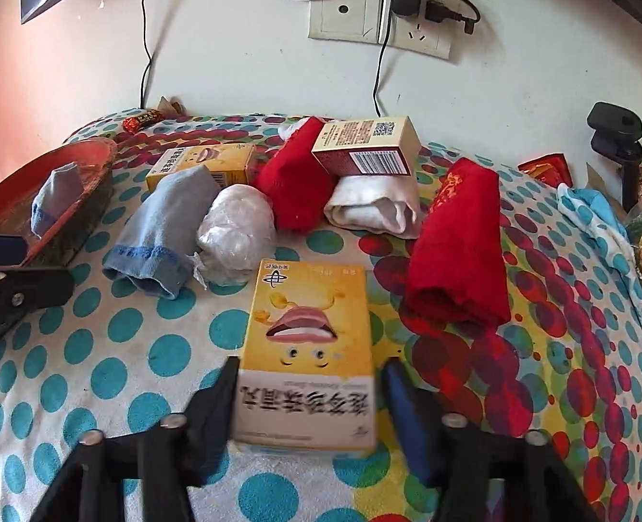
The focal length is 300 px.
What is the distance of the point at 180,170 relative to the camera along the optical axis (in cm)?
19.4

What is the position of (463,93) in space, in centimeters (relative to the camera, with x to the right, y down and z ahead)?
(17.5, -21.1, 29.3)

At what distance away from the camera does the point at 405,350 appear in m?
0.143

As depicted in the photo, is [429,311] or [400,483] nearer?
[400,483]

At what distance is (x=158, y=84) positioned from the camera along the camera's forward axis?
36.3 cm

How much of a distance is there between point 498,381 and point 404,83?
335 millimetres

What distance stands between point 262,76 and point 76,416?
41.2cm

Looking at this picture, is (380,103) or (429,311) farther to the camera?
(380,103)

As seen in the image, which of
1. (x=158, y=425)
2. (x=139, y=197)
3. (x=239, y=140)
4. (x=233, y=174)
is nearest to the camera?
(x=158, y=425)

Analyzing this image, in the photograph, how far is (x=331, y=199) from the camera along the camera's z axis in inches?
7.73

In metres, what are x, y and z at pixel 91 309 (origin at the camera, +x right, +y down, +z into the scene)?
(-0.147, 0.027, 0.146)

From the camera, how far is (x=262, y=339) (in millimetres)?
109

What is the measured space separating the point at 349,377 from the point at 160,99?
488 mm

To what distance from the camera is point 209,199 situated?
0.605 ft

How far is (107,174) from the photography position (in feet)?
0.684

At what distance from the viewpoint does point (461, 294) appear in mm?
134

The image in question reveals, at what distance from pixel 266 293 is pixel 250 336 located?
22mm

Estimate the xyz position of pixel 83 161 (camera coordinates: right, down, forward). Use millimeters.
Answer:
(-310, -141, 281)

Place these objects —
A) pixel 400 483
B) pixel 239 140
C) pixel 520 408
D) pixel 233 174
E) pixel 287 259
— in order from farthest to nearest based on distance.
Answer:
pixel 239 140 > pixel 233 174 > pixel 287 259 > pixel 520 408 > pixel 400 483

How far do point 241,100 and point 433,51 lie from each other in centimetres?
26.4

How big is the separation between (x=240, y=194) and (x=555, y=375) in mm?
225

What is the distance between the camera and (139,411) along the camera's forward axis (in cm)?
10.9
